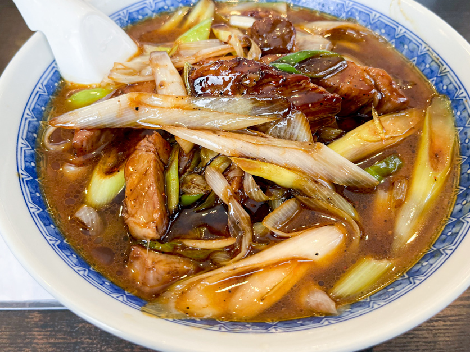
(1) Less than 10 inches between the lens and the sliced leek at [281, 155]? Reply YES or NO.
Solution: YES
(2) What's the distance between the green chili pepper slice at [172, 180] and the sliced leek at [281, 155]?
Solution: 1.7 inches
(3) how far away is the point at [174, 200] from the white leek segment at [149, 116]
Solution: 1.3 inches
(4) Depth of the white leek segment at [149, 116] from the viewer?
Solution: 6.7 inches
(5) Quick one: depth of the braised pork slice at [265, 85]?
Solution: 6.7 inches
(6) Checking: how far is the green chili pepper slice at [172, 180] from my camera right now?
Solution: 6.7 inches
